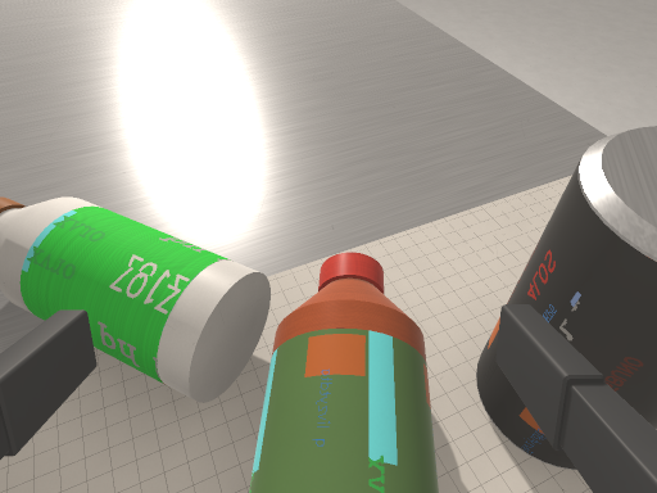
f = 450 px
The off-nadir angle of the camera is 43°.
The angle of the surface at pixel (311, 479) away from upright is 71°.
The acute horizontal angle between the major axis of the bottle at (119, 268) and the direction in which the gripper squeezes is 26°.
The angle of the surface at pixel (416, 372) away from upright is 40°.
